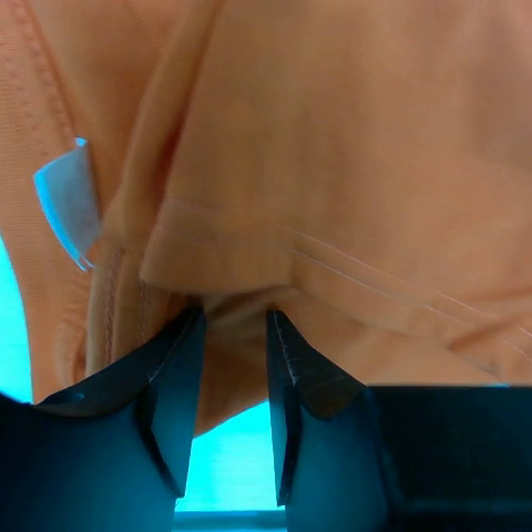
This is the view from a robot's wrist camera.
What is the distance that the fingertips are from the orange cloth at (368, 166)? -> 6.6 centimetres
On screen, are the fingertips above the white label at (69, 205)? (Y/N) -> N
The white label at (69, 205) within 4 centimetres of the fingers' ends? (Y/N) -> N
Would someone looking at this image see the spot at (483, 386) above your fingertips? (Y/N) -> N
